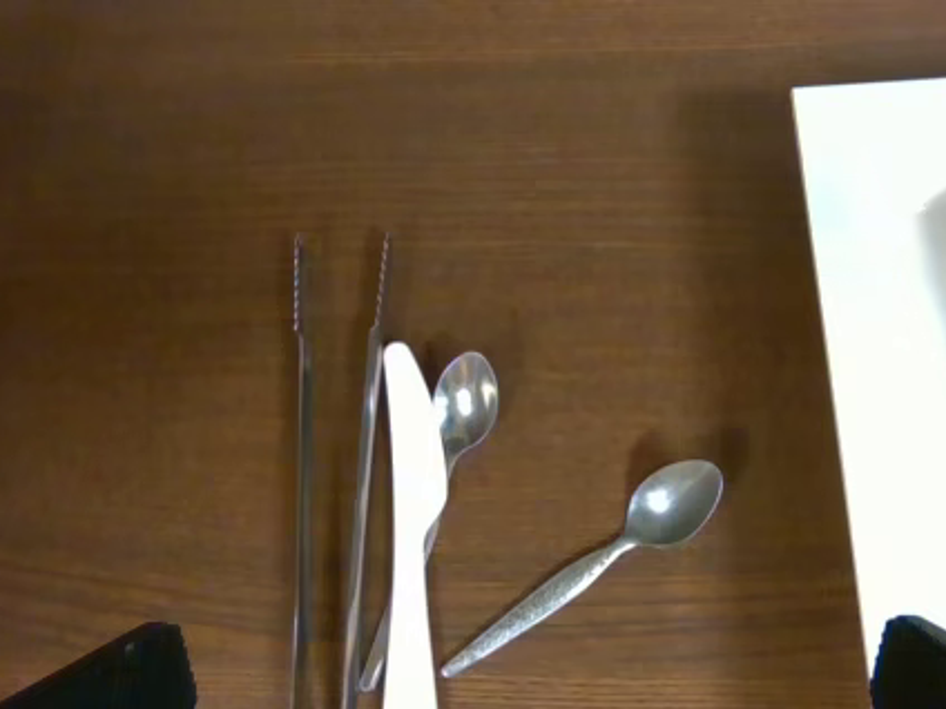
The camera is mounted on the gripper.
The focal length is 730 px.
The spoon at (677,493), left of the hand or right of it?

The answer is right.

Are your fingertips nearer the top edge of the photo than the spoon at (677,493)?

No.

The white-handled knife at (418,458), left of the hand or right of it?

The answer is left.

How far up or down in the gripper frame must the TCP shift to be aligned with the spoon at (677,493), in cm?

You'd move 8.1 cm down.

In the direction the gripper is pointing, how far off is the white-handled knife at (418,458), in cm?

Something like 18.9 cm.

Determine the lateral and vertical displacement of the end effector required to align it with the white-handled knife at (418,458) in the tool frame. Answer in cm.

It's 4.9 cm left and 8.0 cm down.

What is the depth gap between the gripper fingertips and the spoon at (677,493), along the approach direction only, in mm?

164 mm forward.

